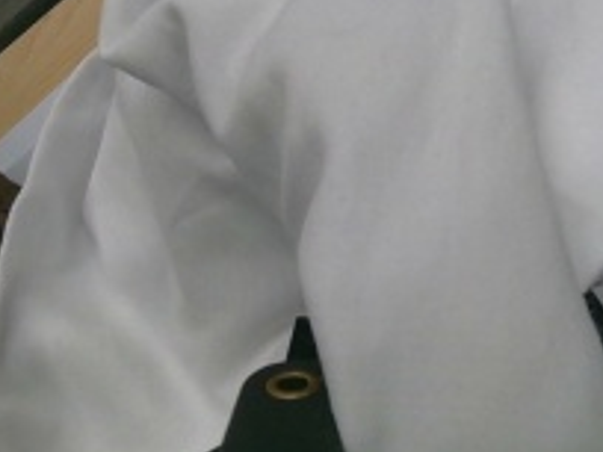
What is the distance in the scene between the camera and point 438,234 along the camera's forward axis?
7.6 centimetres

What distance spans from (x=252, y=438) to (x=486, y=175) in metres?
0.041

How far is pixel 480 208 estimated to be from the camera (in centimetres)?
7.6

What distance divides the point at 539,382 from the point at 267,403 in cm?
3.2

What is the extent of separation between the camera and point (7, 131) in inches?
18.65

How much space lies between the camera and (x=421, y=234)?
0.077 metres

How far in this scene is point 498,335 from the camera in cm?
6.9

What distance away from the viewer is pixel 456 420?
0.219ft

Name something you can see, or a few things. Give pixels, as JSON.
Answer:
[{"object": "cloth", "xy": [418, 234]}]

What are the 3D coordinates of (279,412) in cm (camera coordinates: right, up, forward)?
(-0.2, -2.2, 7.5)

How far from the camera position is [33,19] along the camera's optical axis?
1402 mm

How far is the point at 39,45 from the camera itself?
509 millimetres

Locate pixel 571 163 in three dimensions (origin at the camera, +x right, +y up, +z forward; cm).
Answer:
(4.1, 0.9, 9.3)
